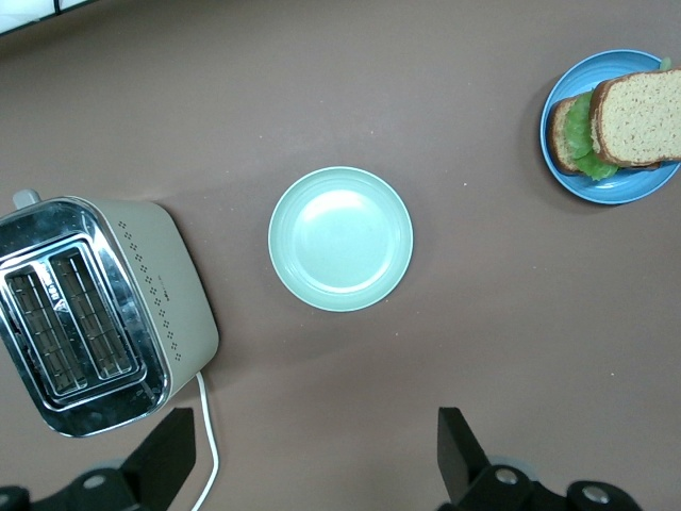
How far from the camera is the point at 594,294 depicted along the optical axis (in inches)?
23.14

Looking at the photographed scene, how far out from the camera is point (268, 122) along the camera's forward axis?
0.57 m

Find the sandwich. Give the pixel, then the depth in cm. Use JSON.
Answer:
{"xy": [636, 117], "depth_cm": 49.3}

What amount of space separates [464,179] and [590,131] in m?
0.16

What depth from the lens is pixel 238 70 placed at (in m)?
0.57

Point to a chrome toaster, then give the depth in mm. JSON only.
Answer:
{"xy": [89, 309], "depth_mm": 437}

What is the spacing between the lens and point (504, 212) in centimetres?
58.0

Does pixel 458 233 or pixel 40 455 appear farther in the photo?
pixel 40 455

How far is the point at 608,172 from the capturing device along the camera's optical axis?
521mm

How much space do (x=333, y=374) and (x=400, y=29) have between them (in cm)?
49.5

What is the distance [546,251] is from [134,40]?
25.55 inches

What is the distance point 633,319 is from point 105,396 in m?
0.69

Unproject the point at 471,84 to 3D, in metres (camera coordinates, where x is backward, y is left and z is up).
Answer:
(-0.563, -0.176, 0.241)

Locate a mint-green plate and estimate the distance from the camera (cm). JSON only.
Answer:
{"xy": [341, 237], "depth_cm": 58.3}

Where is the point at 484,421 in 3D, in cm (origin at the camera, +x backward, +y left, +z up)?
(-61.2, -21.0, -24.0)

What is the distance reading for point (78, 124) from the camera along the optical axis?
582 millimetres

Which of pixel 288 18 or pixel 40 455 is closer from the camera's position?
pixel 288 18

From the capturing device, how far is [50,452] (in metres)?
0.63

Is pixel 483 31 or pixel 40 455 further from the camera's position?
pixel 40 455

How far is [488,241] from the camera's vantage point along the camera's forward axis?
584 millimetres
